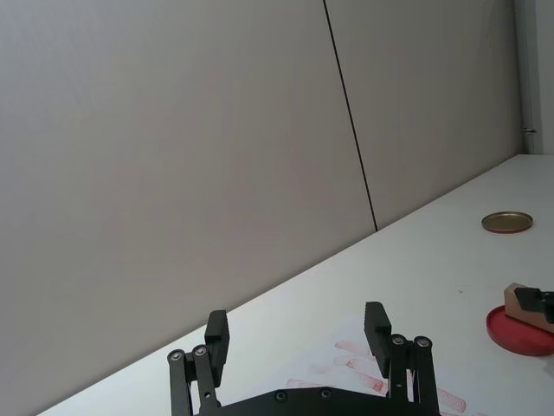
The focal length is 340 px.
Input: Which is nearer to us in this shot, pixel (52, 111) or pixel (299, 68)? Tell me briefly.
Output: Looks like pixel (52, 111).
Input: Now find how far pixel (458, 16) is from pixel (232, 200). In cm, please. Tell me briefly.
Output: Somewhere around 55.6 cm.
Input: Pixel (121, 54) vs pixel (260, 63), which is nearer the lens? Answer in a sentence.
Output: Pixel (121, 54) is the nearer one.
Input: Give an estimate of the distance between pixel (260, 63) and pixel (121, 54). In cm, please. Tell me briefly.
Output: About 17.9 cm.
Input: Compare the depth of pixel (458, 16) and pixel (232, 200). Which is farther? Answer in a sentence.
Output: Pixel (458, 16) is further.
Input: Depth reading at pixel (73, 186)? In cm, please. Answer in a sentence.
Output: That's 39.6 cm.
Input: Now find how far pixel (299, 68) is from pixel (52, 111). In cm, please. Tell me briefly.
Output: ~32.8 cm
